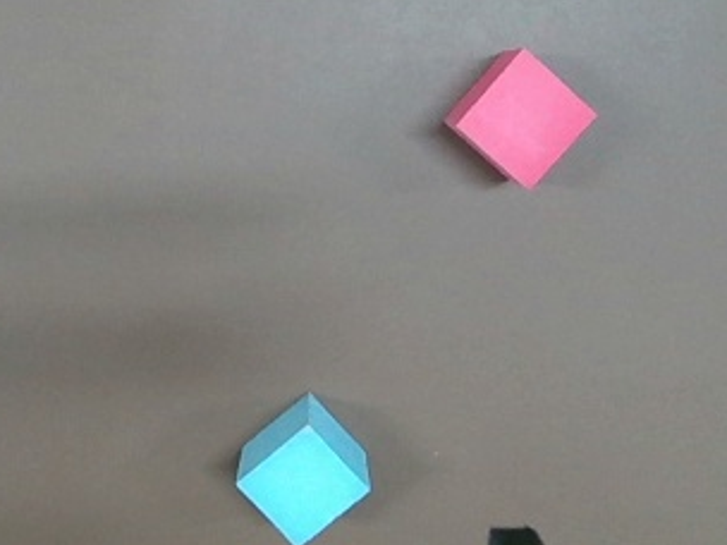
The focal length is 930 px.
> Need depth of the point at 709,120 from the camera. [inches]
Depth: 24.0 inches.
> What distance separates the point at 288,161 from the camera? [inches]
Somewhere near 23.6 inches.
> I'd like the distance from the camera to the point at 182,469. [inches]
Depth: 25.2 inches.
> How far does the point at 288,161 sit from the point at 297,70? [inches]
Looks like 2.3 inches.
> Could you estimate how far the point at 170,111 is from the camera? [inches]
Close to 23.2 inches.
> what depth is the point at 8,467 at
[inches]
Roughly 24.9 inches from the viewpoint.
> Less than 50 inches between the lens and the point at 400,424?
yes
